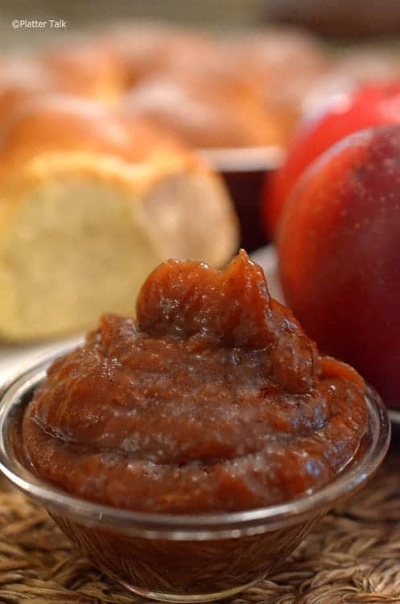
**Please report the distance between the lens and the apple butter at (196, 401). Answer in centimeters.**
approximately 26 cm

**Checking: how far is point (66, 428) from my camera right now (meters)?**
approximately 0.26 m

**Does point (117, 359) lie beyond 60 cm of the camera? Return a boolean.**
false

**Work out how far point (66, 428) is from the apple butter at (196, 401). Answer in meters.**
approximately 0.03 m

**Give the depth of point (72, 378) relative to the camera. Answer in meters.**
approximately 0.26 m

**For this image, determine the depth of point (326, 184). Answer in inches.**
approximately 12 in

